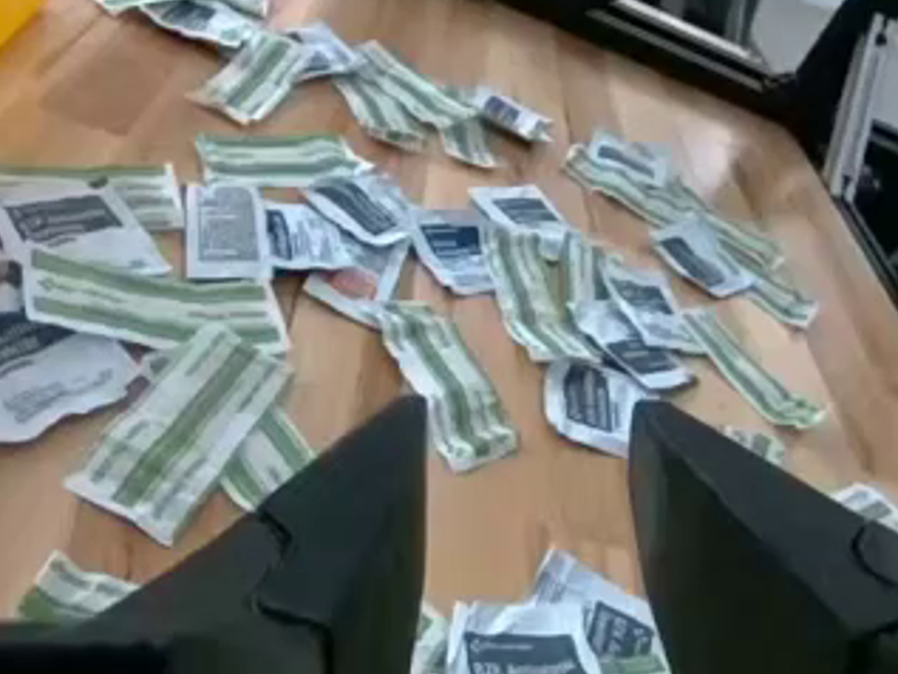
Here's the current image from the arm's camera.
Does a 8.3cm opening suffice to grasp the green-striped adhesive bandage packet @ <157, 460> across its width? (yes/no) Yes.
